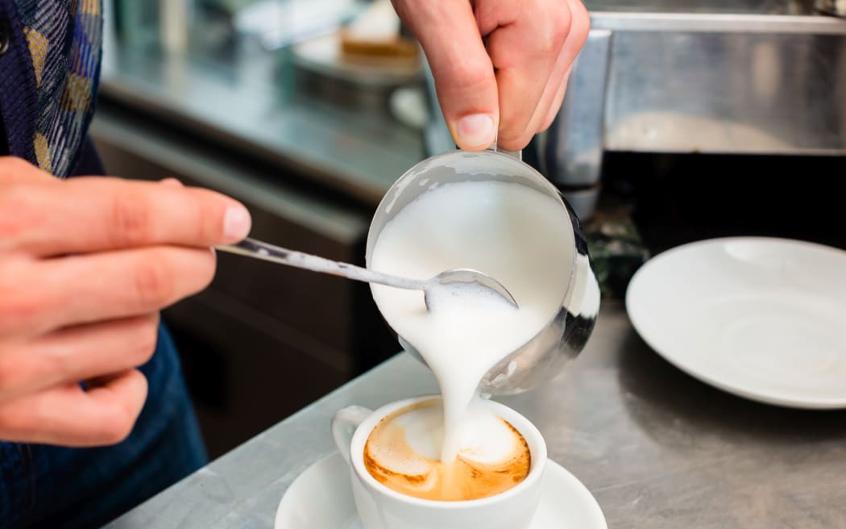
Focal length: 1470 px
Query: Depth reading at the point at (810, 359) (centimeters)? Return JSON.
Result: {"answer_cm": 84.4}
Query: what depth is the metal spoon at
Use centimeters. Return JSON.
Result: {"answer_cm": 63.4}
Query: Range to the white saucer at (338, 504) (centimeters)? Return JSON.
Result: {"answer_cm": 70.2}
